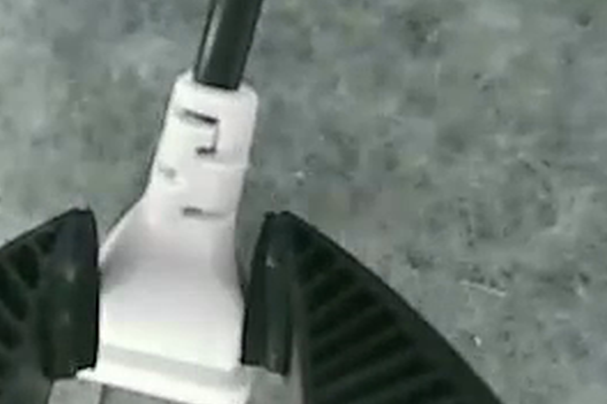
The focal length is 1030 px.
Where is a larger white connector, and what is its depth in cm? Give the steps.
Location: (168, 260)
Opposite edges: (163, 398), (210, 87)
Size in pixels = √((210 - 163)² + (398 - 87)²) = 315 px
Real size ≈ 3.8 cm
Distance = focal length · real size / size in pixels = 1030 · 3.8 / 315 = 12.4 cm
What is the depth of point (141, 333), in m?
0.121
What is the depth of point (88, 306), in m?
0.114
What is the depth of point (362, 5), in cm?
12.6
